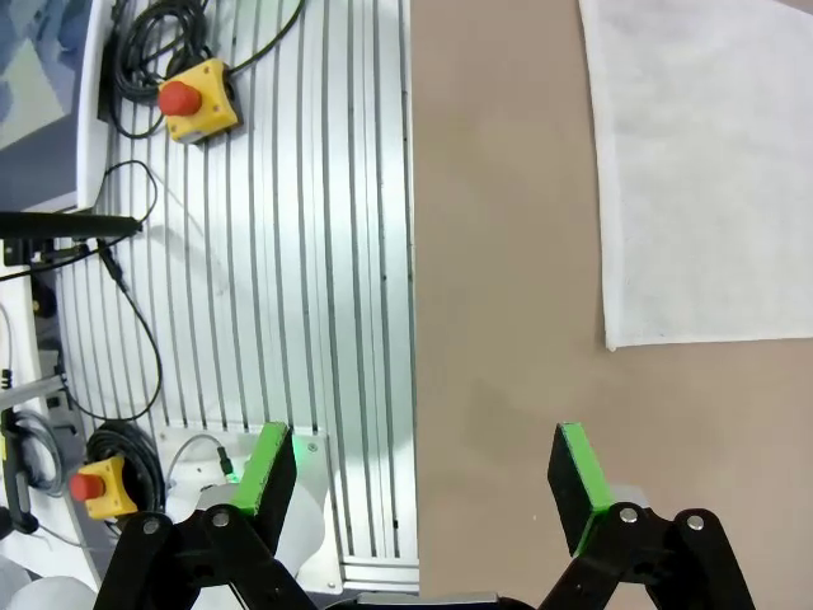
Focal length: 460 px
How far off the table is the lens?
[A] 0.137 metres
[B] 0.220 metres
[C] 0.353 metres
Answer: C
